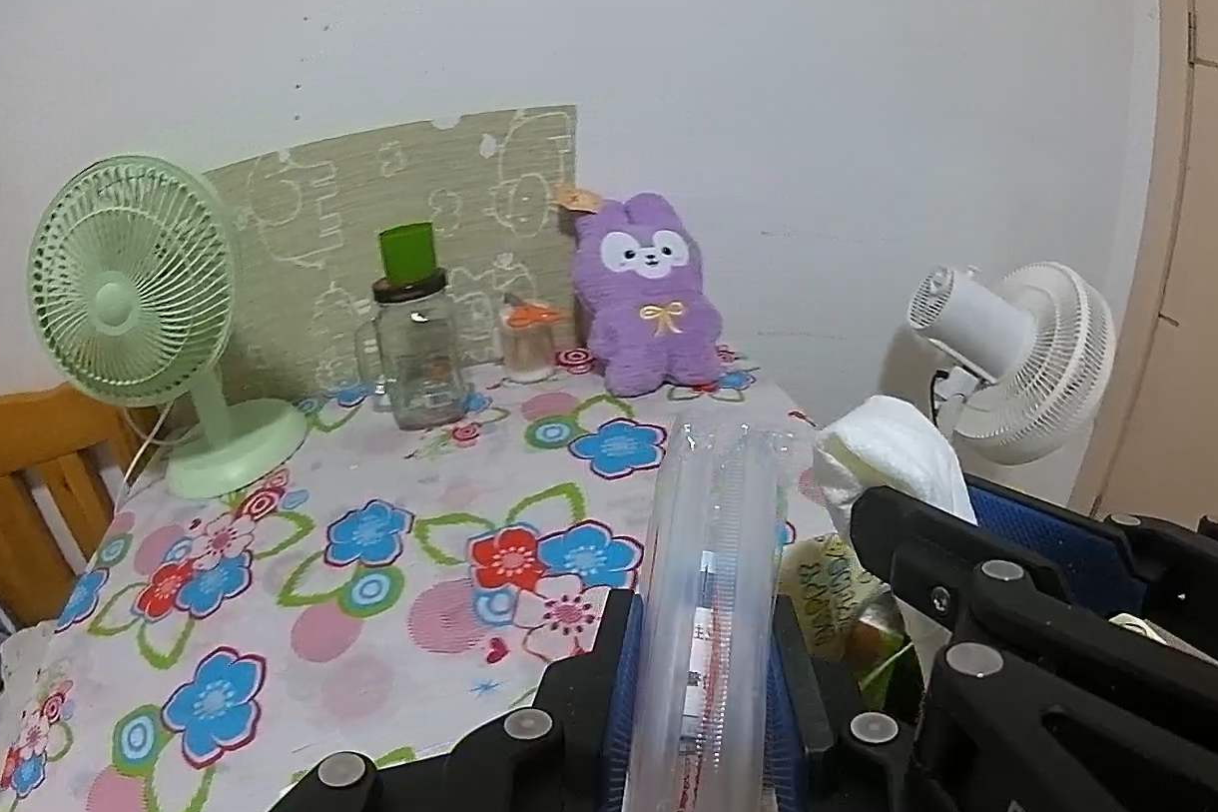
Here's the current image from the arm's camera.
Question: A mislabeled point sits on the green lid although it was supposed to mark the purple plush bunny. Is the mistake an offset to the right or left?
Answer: left

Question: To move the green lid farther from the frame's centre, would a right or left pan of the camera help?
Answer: right

